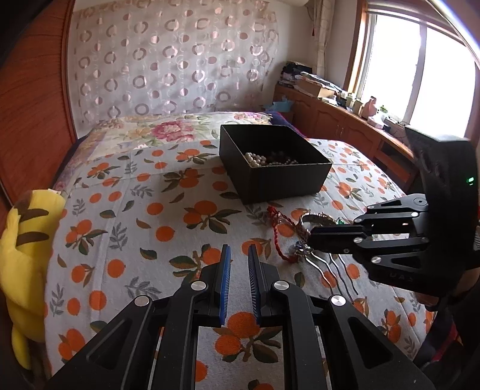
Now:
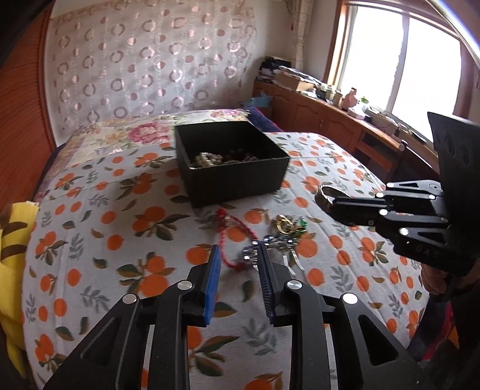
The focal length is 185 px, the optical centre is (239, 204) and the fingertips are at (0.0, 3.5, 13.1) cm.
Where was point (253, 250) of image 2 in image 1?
[304, 244]
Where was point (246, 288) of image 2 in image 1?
[297, 278]
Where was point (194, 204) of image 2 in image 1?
[244, 201]
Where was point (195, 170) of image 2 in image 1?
[253, 168]
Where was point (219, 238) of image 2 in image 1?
[272, 233]
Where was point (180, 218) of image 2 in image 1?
[232, 213]
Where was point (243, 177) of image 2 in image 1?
[290, 178]
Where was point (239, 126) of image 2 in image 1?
[279, 130]
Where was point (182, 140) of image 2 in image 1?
[232, 139]
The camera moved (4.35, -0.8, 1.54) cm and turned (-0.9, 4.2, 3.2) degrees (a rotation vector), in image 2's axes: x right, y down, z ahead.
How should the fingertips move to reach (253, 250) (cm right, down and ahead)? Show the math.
Match in image 1: (304, 244)
Lens distortion: too large to triangulate
Estimated depth ≈ 17.9 cm
Right of the camera = (x - centre x) · depth / focal length = (253 - 239) · 17.9 / 185 = 1.4 cm
Down from the camera = (y - centre y) · depth / focal length = (250 - 204) · 17.9 / 185 = 4.5 cm
Offset = (right, down, depth) - fingertips = (1.4, 4.5, 17.9) - (0.0, 3.5, 13.1) = (1.4, 1.0, 4.8) cm
Between the fingers? no
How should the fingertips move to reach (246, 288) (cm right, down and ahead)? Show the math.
Match in image 1: (297, 278)
Lens distortion: too large to triangulate
Estimated depth ≈ 15.7 cm
Right of the camera ≈ 0.6 cm
Down from the camera ≈ 7.7 cm
Offset = (right, down, depth) - fingertips = (0.6, 7.7, 15.7) - (0.0, 3.5, 13.1) = (0.6, 4.2, 2.6) cm
Between the fingers? no
